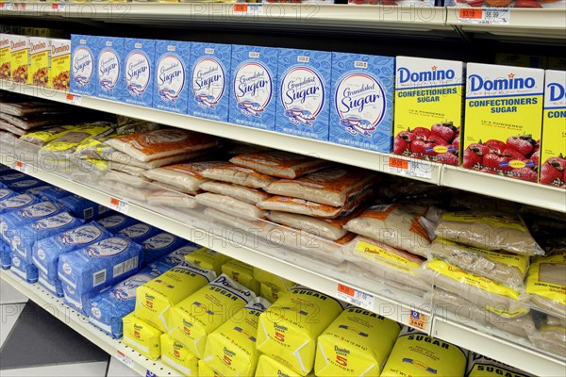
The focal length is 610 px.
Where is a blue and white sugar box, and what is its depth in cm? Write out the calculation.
Location: (362, 101)
Endpoints: (360, 55), (364, 148)
Size in pixels = √((364 - 360)² + (148 - 55)²) = 93 px
Physical size ≈ 14.6 cm
Distance from the camera = focal length · physical size / size in pixels = 610 · 14.6 / 93 = 95.8 cm
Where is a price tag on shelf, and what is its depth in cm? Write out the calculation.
Location: (484, 16)
Endpoints: (457, 15), (510, 17)
Size in pixels = √((510 - 457)² + (17 - 15)²) = 53 px
Physical size ≈ 7.1 cm
Distance from the camera = focal length · physical size / size in pixels = 610 · 7.1 / 53 = 81.7 cm
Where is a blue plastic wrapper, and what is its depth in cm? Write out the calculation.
Location: (100, 264)
Endpoints: (59, 276), (141, 252)
Size in pixels = √((141 - 59)² + (276 - 252)²) = 85 px
Physical size ≈ 20.1 cm
Distance from the camera = focal length · physical size / size in pixels = 610 · 20.1 / 85 = 144.2 cm
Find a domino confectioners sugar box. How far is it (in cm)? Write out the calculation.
Location: (503, 120)
Endpoints: (503, 66), (505, 175)
Size in pixels = √((505 - 503)² + (175 - 66)²) = 109 px
Physical size ≈ 15.2 cm
Distance from the camera = focal length · physical size / size in pixels = 610 · 15.2 / 109 = 85.1 cm
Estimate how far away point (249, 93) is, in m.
1.08
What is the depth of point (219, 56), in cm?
111.1
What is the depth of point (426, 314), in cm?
93.4
